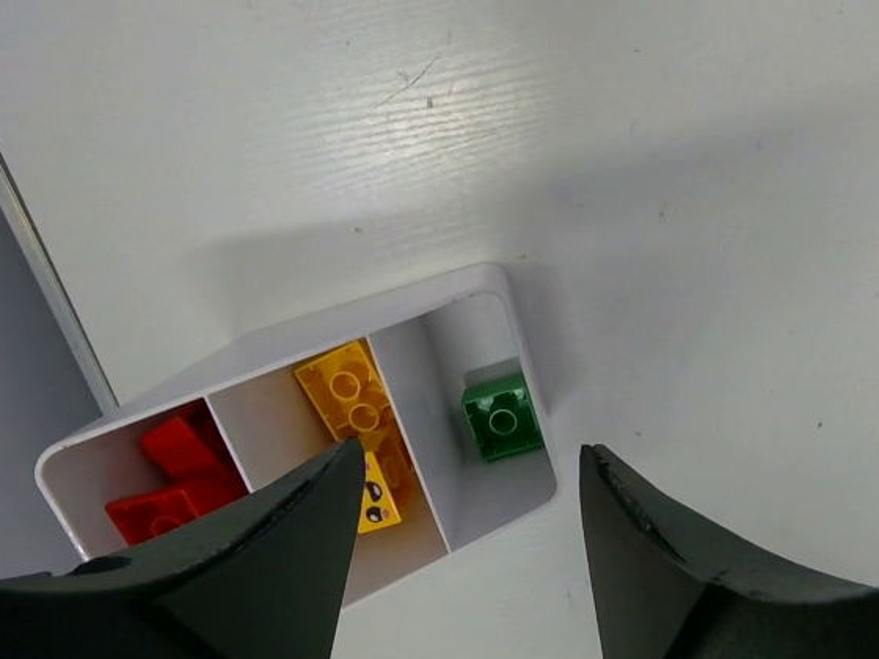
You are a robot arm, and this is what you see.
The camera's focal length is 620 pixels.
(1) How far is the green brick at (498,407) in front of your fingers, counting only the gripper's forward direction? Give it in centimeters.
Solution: 9.4 cm.
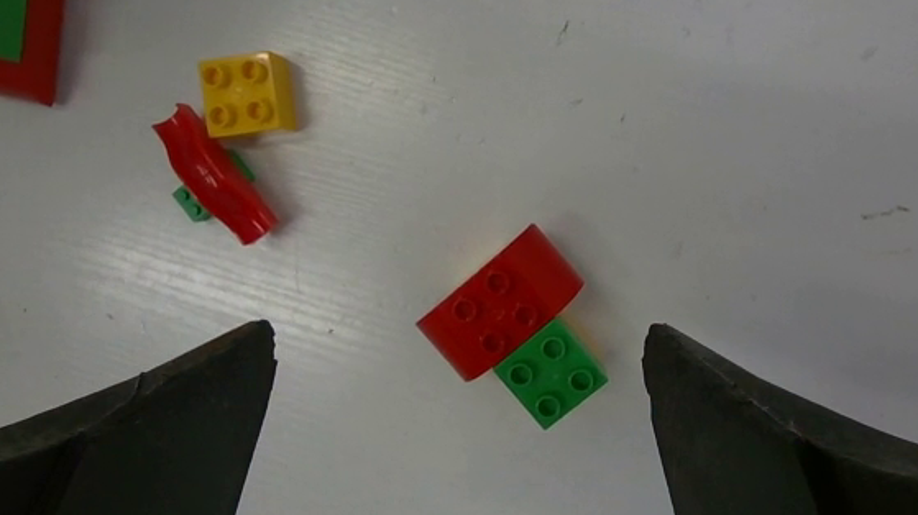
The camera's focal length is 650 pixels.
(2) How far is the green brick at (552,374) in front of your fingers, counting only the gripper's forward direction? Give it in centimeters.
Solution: 4.1 cm.
